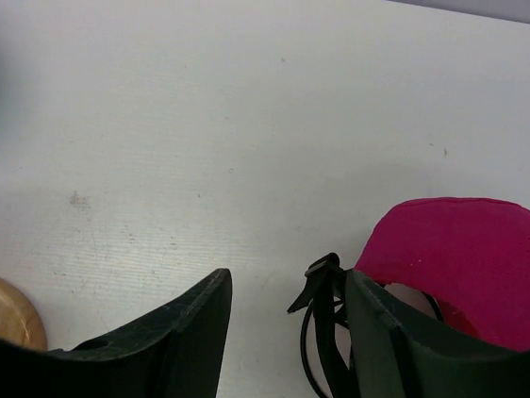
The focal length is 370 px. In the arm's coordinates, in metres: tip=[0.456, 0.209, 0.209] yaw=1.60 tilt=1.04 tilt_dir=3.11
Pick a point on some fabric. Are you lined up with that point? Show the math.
Fabric: at (507, 273)
Where the gripper would land if lowered straight down: (261, 281)
Gap right in the image ≈ 0.087 m
Gap up in the image ≈ -0.001 m
Image right, in the arm's axes = (cos(yaw), sin(yaw)) = (cos(1.60), sin(1.60)) = (-0.029, 1.000)
Image up, in the arm's axes = (-sin(yaw), cos(yaw)) = (-1.000, -0.029)
Move = gap right × image right + gap up × image up = 0.087 × (-0.029, 1.000) + (-0.001) × (-1.000, -0.029) = (-0.002, 0.087) m
Goal = tip + move = (0.456, 0.209) + (-0.002, 0.087) = (0.454, 0.296) m
Distance to move = √((-0.002)² + 0.087²) = 0.087 m
Lined up (within 0.02 m)? 0.087 ≥ 0.02, so no
